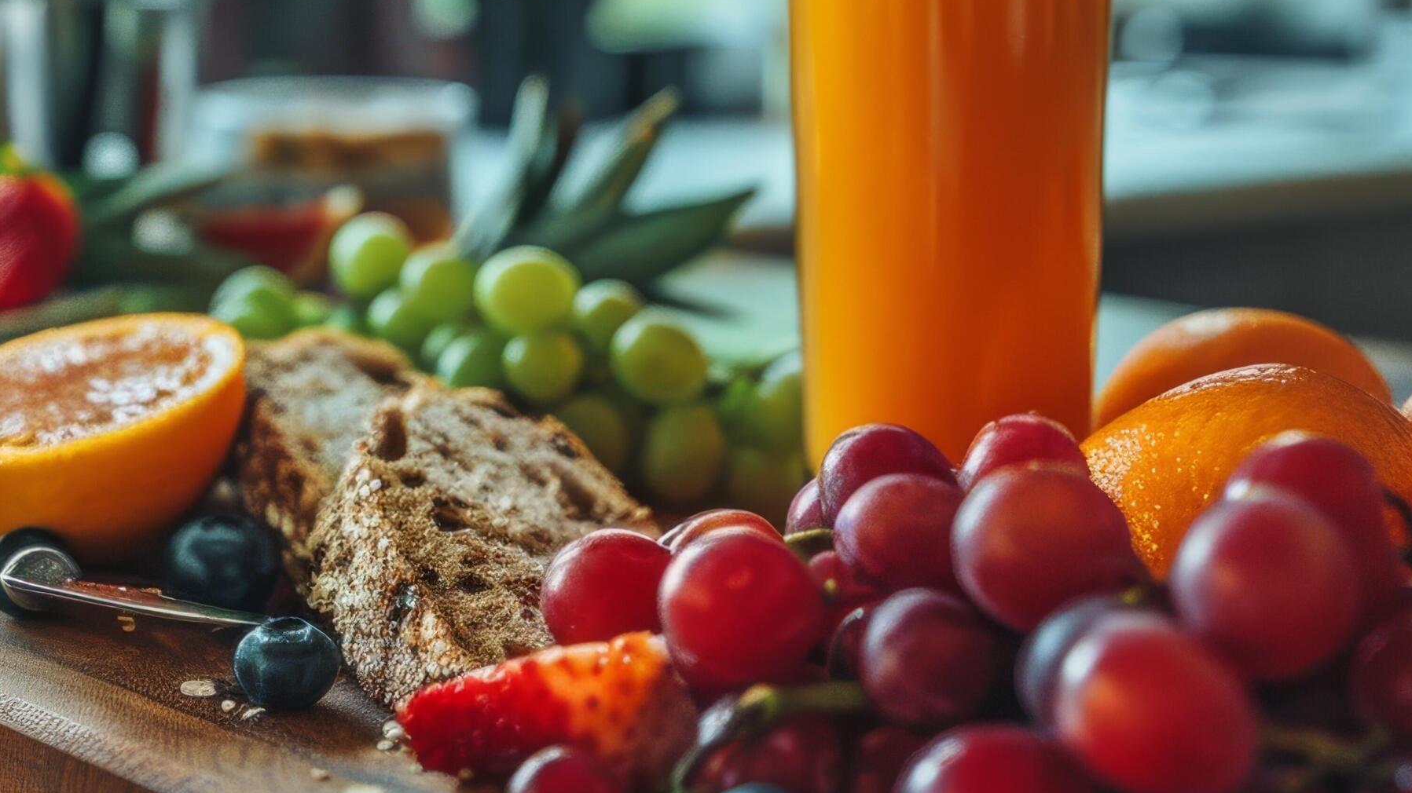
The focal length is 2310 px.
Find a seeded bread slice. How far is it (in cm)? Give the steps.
Position in the image: (453, 535)
Edges: (346, 663), (550, 419)
Span in the image = sqrt((550 - 346)^2 + (663 - 419)^2) = 318 px
Real span: about 6.5 cm
Distance from the camera = focal length * real span / span in the image = 2310 * 6.5 / 318 = 47.2 cm
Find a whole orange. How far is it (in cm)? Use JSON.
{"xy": [1226, 430], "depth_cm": 42.2}
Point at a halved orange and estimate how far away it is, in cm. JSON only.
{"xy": [82, 430], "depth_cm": 50.4}
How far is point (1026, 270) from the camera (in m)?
0.536
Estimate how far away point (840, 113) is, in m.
0.543
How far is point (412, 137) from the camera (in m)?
0.902
